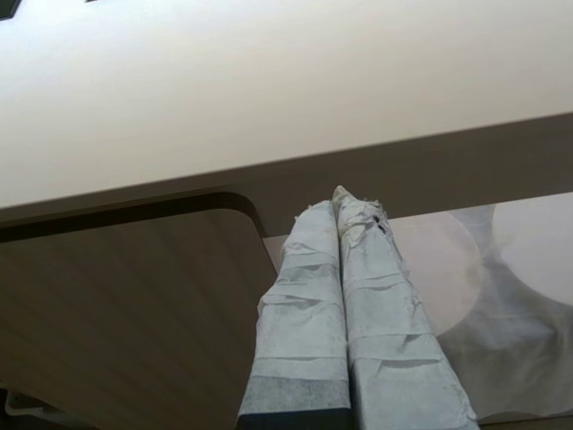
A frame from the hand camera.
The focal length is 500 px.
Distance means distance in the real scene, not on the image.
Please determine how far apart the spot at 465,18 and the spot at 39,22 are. Approximately 41.9cm
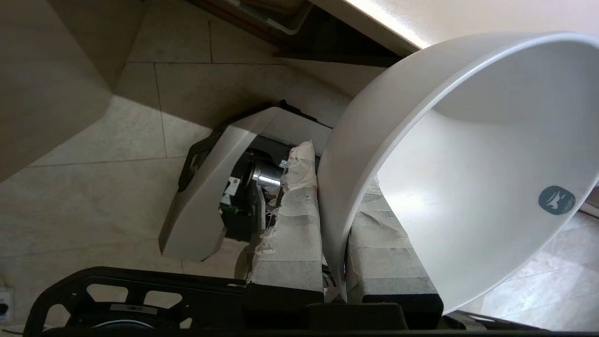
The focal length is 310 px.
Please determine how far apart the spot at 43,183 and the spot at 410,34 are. Approximately 123.7cm
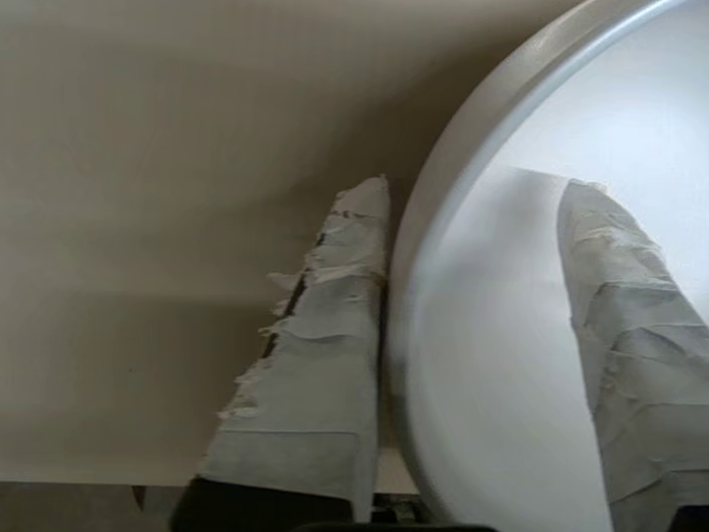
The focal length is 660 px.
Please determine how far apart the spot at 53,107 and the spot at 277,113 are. Approximately 4.2cm
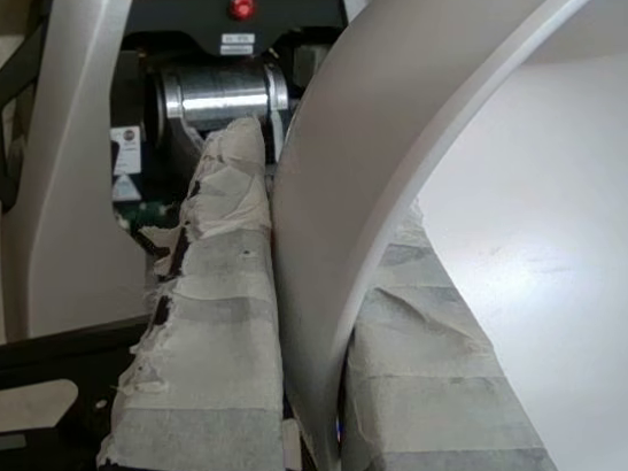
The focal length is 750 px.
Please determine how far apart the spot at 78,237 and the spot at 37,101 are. Approximately 16.7cm
